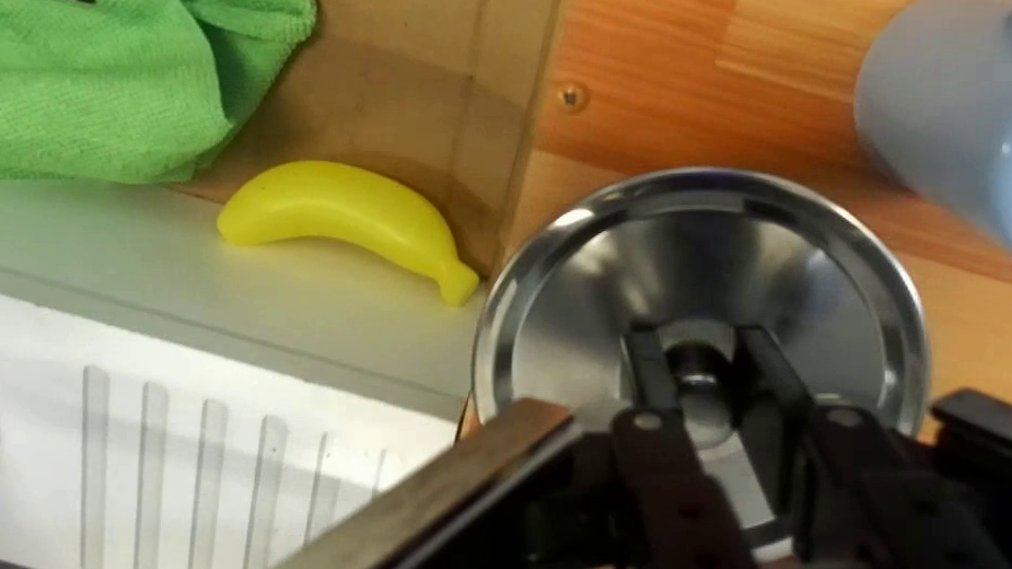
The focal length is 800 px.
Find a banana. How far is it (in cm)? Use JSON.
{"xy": [345, 217], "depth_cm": 30.0}
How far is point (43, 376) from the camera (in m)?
0.245
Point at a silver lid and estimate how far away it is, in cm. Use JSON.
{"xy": [717, 251], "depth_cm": 16.9}
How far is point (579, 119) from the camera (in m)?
0.198
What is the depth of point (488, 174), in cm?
30.7
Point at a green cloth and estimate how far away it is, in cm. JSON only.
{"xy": [70, 71], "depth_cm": 25.6}
